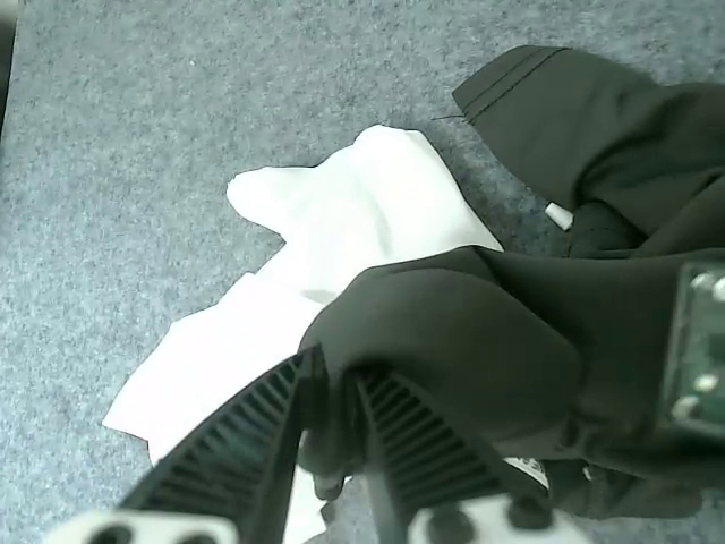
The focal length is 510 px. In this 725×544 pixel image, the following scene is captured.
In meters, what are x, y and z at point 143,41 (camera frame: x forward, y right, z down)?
(0.379, -0.160, -0.171)

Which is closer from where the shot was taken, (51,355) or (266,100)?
(266,100)

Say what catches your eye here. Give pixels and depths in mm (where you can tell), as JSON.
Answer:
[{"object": "white shirt", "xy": [351, 221], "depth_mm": 238}, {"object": "dark shirt", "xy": [566, 329]}]

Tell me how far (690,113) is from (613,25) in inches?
2.83

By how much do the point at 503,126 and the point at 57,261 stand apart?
1.056 ft

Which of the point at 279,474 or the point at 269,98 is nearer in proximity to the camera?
the point at 279,474

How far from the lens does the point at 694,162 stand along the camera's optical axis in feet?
0.66

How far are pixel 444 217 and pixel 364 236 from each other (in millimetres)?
37

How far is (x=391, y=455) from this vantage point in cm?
9.4

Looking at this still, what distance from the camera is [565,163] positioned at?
0.23 metres

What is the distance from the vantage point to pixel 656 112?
204 millimetres

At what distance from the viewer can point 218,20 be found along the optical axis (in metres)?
0.35

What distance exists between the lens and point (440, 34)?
0.922ft

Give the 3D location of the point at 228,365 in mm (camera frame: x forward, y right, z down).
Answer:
(249, -64, 45)

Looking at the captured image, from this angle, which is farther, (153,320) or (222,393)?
(153,320)

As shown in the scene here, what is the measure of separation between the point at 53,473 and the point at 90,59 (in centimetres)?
30.6

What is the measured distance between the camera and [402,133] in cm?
24.0

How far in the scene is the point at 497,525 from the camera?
7.3 centimetres
